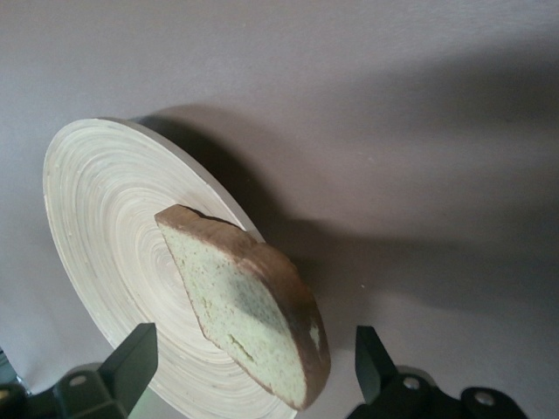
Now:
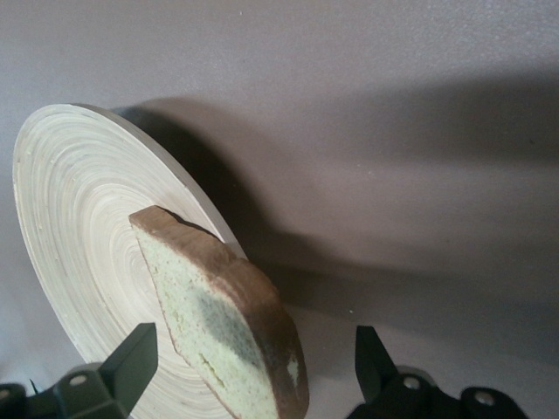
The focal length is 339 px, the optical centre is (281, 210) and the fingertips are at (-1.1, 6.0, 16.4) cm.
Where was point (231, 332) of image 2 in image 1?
[258, 307]
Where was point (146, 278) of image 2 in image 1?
[171, 272]
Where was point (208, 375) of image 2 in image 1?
[237, 353]
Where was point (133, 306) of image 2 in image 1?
[160, 301]
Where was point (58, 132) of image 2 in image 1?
[84, 144]
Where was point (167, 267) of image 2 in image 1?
[194, 258]
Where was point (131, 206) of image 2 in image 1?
[154, 207]
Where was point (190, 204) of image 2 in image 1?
[212, 199]
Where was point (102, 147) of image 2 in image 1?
[126, 155]
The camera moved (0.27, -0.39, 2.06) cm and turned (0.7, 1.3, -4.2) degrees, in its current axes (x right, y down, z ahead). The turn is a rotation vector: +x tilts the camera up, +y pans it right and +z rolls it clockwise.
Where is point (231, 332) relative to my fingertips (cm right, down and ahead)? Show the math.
Match in image 1: (258, 307)
Lens distortion: small
Without the rotation = (258, 307) rotated by (-0.7, -1.3, 4.2) degrees = (243, 309)
Parallax in y = 309 − 332 = -23 px
Pixels from centre = 309 − 210 = 99 px
Depth = (focal length × move down − pixels from centre × move ahead) / parallax = (339 × (-0.39) − 99 × 2.06) / (-23) = (-132.21 − 203.94) / (-23) = -336.15 / (-23) = 14.6 cm
Right of the camera = (x − centre x) × depth / focal length = (231 − 281) × 14.6 / 339 = -2.2 cm
Down from the camera = (y − centre y) × depth / focal length = (332 − 210) × 14.6 / 339 = 5.3 cm
Offset = (right, down, depth) − fingertips = (-2.2, 5.3, 14.6) − (-1.1, 6.0, 16.4) = (-1.1, -0.7, -1.8) cm
If I closed now, would that point be between the fingertips? yes
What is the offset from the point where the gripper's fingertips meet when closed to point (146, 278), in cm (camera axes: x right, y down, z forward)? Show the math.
Match in image 1: (171, 272)
Lens distortion: small
Without the rotation = (171, 272) rotated by (-0.7, -1.3, 4.2) degrees = (158, 268)
Parallax in x = 158 − 146 = 12 px
Pixels from centre = 158 − 281 = -123 px
Depth = (focal length × move right − pixels from centre × move ahead) / parallax = (339 × 0.27 − (-123) × 2.06) / 12 = (91.53 − (-253.38)) / 12 = 344.91 / 12 = 28.7 cm
Right of the camera = (x − centre x) × depth / focal length = (146 − 281) × 28.7 / 339 = -11.4 cm
Down from the camera = (y − centre y) × depth / focal length = (278 − 210) × 28.7 / 339 = 5.8 cm
Offset = (right, down, depth) − fingertips = (-11.4, 5.8, 28.7) − (-1.1, 6.0, 16.4) = (-10.3, -0.2, 12.3) cm
If I closed now, would that point be between the fingertips? no
